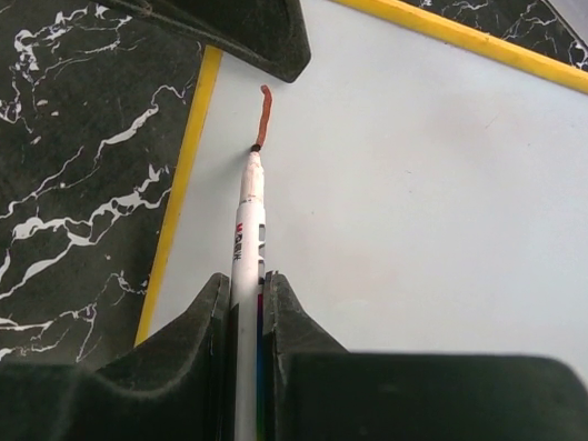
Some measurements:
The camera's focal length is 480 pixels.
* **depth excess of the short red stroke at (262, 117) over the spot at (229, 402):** 6.9 cm
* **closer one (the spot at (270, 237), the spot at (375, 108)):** The spot at (375, 108)
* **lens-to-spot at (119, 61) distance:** 36.2 cm
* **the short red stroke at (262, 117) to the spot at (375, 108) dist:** 4.1 cm
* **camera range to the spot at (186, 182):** 19.9 cm
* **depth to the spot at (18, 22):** 34.2 cm
